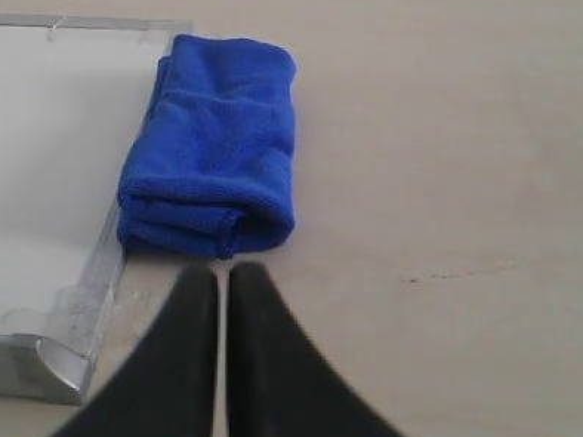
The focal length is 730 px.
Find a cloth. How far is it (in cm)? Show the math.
Position in the image: (212, 148)
Edge pixels: (134, 141), (294, 153)
Span in pixels = √((294 - 134)² + (153 - 141)²) = 160 px
True span ≈ 9.0 cm
Distance from the camera = focal length · true span / span in pixels = 730 · 9.0 / 160 = 41.1 cm
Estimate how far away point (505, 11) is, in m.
0.541
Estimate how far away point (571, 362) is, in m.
0.305
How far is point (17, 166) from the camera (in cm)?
41.3
